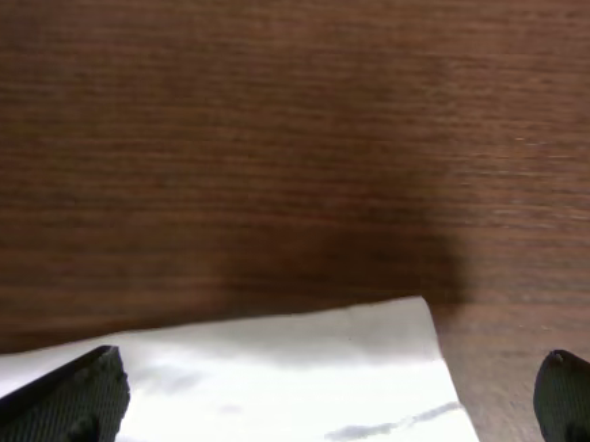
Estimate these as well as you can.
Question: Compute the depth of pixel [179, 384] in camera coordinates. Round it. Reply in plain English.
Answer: Roughly 12 cm.

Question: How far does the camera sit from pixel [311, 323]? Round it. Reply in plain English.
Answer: Somewhere near 12 cm.

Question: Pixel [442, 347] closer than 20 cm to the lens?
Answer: Yes

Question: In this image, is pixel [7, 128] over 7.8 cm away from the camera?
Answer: Yes

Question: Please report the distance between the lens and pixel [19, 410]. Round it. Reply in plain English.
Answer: It's roughly 7 cm from the lens.

